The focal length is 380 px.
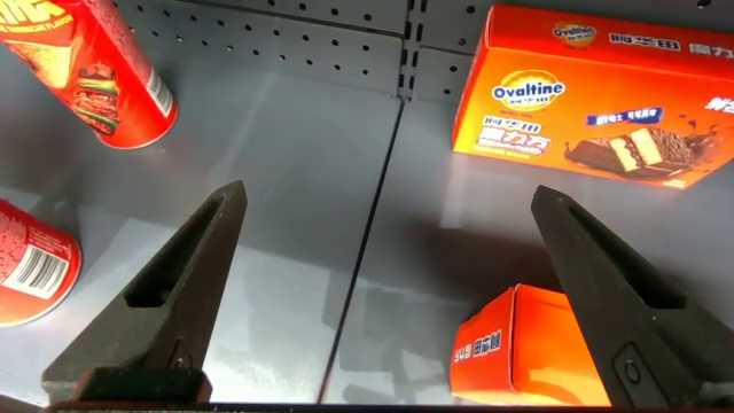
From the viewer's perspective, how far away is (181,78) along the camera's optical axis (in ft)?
1.18

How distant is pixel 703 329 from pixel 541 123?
9.04 inches

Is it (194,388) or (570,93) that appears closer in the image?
(194,388)

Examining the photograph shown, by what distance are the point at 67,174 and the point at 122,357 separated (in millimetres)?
313

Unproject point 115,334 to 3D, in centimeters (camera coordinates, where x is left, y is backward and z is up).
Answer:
(4.6, -6.9, -2.4)

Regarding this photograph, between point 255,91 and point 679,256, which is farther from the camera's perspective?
point 255,91

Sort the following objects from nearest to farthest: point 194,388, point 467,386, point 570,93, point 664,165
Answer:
1. point 194,388
2. point 467,386
3. point 570,93
4. point 664,165

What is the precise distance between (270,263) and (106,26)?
0.19 meters

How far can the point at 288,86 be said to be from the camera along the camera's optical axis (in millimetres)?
358

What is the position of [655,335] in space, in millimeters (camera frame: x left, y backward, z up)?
(-55, -71, -24)

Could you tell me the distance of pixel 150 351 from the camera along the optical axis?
0.220 ft

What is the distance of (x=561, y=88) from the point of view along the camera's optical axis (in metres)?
0.24

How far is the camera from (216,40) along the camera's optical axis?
34.1 centimetres

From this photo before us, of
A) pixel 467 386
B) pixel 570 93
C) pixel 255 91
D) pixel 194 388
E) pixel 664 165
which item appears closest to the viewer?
pixel 194 388

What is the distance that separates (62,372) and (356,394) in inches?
7.59

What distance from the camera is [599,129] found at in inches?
10.53

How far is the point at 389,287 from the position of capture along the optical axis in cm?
26.3

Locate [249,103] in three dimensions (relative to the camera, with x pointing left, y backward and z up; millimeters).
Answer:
(106, -346, 94)

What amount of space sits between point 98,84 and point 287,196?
0.488ft

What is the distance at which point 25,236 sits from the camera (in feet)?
0.73

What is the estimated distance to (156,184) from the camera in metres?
0.30

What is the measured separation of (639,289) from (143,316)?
0.346 feet
